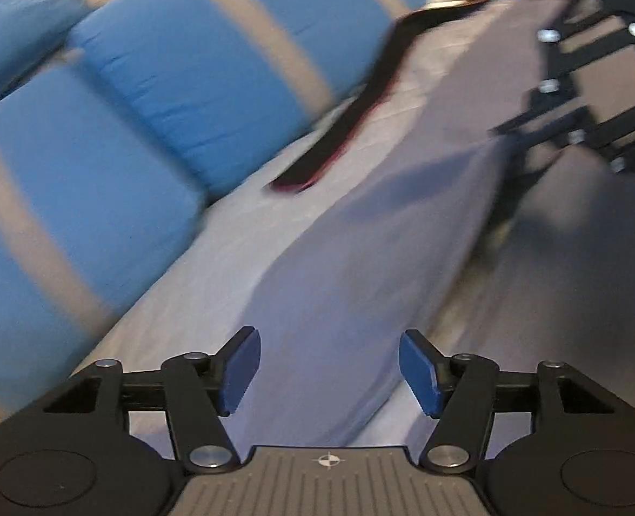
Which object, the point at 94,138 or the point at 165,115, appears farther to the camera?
the point at 165,115

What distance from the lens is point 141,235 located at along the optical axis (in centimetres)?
41.9

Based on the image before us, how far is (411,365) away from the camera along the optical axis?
123 millimetres

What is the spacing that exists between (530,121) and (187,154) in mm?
382

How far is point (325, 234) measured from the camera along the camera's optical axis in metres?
0.293

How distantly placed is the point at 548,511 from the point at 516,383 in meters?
0.053

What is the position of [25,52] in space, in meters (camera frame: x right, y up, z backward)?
(-0.398, 0.272, -0.384)

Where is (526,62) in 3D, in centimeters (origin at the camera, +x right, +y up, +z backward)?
(20.2, 18.8, -32.0)

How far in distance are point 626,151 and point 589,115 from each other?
0.093 feet

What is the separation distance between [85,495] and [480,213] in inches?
8.62

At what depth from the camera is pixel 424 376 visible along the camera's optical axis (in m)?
0.109

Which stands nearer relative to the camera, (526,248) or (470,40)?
(526,248)

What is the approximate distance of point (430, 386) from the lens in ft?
0.338

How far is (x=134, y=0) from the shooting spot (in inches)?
15.43

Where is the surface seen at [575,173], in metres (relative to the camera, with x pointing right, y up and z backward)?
(0.150, 0.048, -0.196)

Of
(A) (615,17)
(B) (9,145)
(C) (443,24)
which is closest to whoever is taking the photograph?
(A) (615,17)

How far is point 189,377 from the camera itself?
0.093 metres

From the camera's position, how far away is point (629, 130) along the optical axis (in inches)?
5.87

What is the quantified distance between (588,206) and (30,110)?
20.95 inches

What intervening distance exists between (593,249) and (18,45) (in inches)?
25.72

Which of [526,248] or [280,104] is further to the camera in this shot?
[280,104]

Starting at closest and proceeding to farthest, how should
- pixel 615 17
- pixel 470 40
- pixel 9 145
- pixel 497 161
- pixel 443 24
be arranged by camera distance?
1. pixel 615 17
2. pixel 497 161
3. pixel 9 145
4. pixel 470 40
5. pixel 443 24

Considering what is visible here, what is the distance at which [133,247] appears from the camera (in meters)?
0.418
